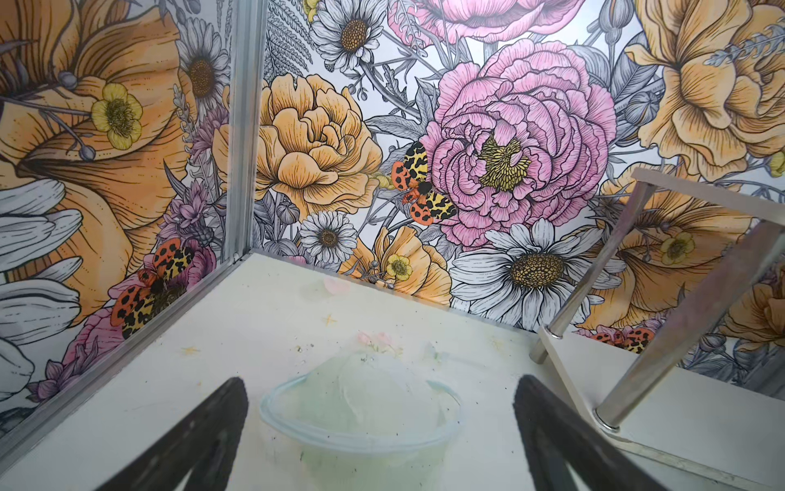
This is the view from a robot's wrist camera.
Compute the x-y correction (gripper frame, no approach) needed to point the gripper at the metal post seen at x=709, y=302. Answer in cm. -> right: 33.0 centimetres and down: 9.2 centimetres
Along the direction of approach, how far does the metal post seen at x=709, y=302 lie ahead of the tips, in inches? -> 6.2 inches
